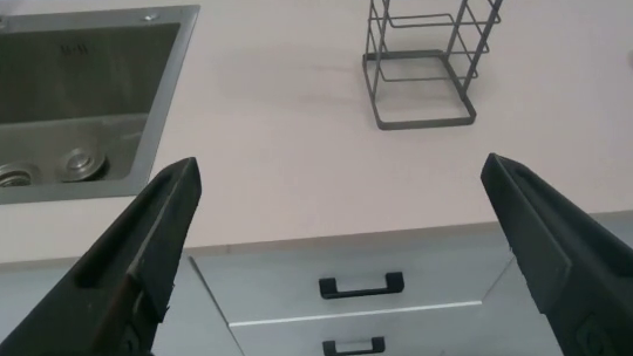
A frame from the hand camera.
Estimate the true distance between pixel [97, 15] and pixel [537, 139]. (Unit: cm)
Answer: ~73.0 centimetres
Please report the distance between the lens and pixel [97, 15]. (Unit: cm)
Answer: ~67.7 centimetres
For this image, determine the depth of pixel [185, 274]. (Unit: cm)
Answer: ~40.5 centimetres
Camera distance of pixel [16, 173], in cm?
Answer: ~67.5 centimetres
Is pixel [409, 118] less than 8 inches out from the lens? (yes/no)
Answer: no
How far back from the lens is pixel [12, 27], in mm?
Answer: ~652 millimetres
